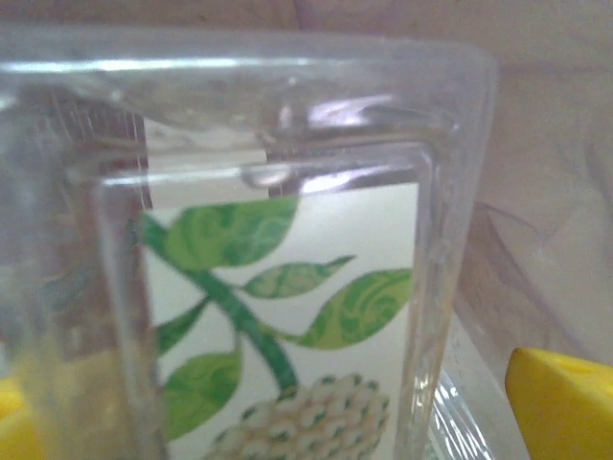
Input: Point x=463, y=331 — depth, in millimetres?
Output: 352 mm
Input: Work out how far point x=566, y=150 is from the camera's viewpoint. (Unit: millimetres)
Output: 344 mm
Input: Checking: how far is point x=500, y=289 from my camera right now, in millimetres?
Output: 361 mm
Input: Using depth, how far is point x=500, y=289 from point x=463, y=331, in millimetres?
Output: 55 mm
